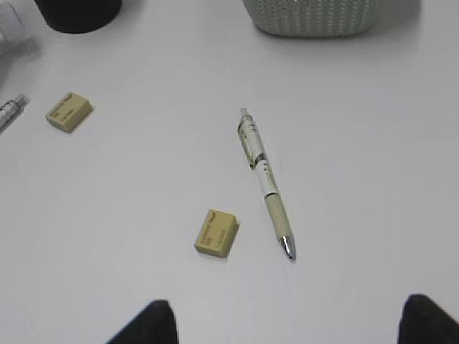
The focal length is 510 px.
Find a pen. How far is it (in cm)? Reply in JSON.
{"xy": [266, 187], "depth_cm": 39.3}
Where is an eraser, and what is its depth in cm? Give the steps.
Pixel: (217, 232)
Endpoints: (209, 255), (225, 212)
Span in pixels = sqrt((225 - 209)^2 + (255 - 212)^2) = 46 px
Actual span: about 3.4 cm
Distance = focal length * actual span / span in pixels = 510 * 3.4 / 46 = 37.7 cm
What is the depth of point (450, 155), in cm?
41.3
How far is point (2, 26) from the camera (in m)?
0.46
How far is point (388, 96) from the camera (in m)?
0.45
